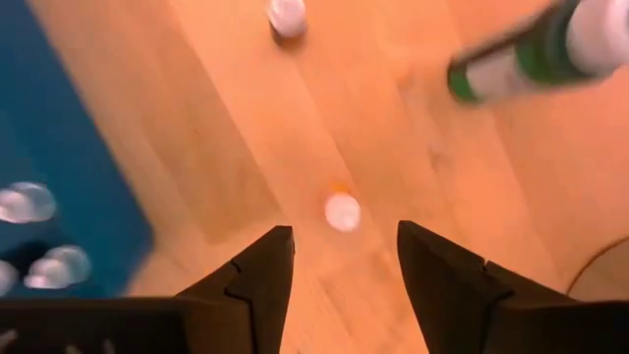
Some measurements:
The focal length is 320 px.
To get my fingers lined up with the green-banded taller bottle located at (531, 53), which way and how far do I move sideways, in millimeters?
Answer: 74 right
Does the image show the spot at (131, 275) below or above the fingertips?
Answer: below
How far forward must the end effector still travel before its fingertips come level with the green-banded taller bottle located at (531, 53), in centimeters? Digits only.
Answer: 3.7
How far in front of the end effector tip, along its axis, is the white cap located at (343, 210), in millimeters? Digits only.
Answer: 38
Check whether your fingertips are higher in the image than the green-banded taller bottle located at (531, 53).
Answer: no
